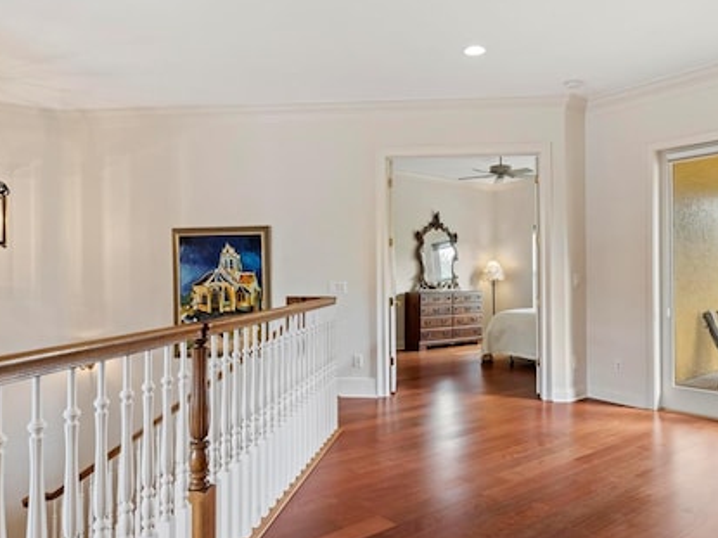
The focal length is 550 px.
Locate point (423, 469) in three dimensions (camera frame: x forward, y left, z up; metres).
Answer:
(3.29, -0.39, -1.22)

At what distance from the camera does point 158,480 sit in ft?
6.36

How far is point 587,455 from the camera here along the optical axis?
3434mm

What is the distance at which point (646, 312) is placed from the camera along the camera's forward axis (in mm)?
4594

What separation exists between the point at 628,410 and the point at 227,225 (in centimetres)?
409

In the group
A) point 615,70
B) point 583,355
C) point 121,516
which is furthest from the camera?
point 583,355

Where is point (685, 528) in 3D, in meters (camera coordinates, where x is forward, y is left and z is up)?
(2.41, -1.52, -1.21)

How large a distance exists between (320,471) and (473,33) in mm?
2986

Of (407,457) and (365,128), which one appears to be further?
(365,128)

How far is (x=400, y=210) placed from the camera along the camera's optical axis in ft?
28.9

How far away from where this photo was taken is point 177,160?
223 inches

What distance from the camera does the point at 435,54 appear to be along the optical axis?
13.3 feet

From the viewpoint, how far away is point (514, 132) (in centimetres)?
503

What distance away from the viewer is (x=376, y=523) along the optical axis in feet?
8.55

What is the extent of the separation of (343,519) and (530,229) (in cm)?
754

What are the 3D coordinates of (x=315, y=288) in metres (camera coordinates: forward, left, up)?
(5.42, 0.41, -0.19)

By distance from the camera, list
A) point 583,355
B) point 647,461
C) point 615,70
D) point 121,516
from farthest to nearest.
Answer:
1. point 583,355
2. point 615,70
3. point 647,461
4. point 121,516

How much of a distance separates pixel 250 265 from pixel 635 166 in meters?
3.70

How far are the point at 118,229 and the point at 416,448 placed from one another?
379cm

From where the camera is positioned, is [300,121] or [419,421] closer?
[419,421]

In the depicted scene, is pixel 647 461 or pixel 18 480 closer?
pixel 647 461

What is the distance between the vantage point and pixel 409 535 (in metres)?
2.47

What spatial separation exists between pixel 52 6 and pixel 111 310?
9.95 feet
